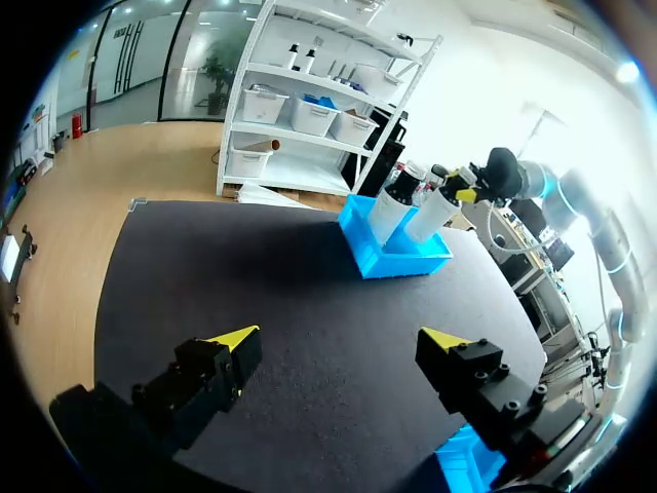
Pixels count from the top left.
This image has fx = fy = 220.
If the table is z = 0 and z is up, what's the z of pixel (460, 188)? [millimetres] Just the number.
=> 208
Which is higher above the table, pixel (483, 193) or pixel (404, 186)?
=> pixel (483, 193)
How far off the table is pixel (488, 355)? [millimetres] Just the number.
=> 233
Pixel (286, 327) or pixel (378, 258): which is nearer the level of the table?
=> pixel (286, 327)
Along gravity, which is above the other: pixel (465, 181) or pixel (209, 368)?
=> pixel (465, 181)
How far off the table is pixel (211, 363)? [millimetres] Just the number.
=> 196
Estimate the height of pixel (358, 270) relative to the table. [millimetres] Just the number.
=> 0
